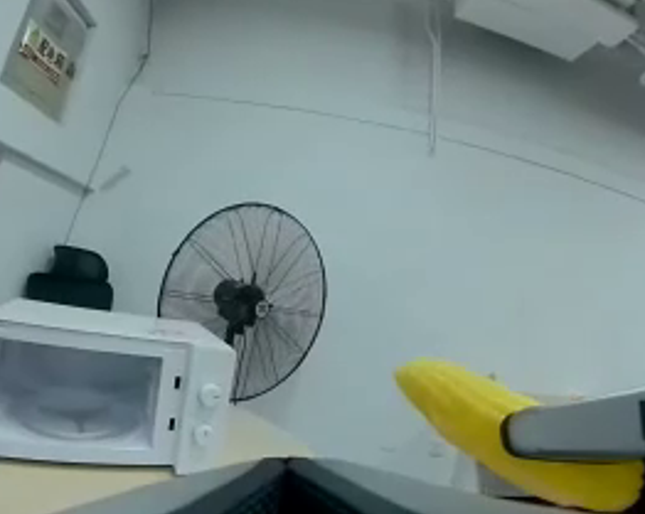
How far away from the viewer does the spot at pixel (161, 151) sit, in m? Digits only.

1.90

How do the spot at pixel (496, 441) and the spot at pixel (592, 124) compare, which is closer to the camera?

spot at pixel (496, 441)

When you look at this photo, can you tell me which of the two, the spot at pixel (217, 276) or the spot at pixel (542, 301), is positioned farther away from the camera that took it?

spot at pixel (542, 301)

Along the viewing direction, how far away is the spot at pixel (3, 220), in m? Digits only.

1.17

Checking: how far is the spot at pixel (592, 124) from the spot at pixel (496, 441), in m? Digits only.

2.89

